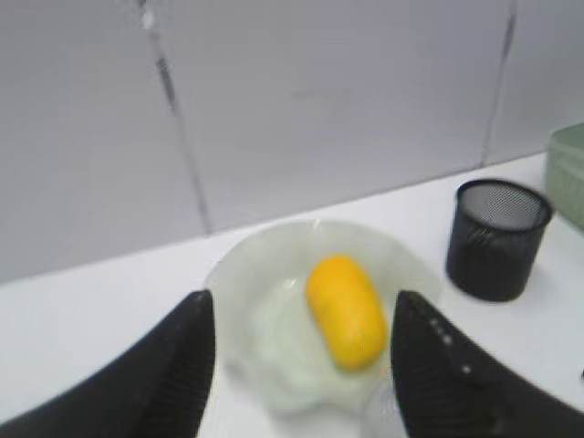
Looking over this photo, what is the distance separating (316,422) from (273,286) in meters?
0.142

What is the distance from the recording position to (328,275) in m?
0.416

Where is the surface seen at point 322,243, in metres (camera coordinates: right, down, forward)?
(0.032, 0.043, 0.476)

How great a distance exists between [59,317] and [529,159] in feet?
2.061

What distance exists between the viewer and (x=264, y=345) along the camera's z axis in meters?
0.413

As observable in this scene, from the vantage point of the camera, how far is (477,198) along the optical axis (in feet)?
1.465

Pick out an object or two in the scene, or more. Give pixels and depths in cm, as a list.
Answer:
- plate [265,273]: 46.0 cm

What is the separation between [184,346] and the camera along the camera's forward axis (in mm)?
93

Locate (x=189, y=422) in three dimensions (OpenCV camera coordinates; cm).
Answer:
(-2.2, 4.7, 9.8)

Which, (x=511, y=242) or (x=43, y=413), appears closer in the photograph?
(x=43, y=413)

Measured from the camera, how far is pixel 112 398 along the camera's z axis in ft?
0.232

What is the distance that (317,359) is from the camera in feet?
1.319

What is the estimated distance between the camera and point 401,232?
1.741 feet

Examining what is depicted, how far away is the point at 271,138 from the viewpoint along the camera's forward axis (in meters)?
0.495

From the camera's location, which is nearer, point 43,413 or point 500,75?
point 43,413

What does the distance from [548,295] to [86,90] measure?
0.480 meters

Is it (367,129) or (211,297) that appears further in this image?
(367,129)

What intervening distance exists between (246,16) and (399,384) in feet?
1.241
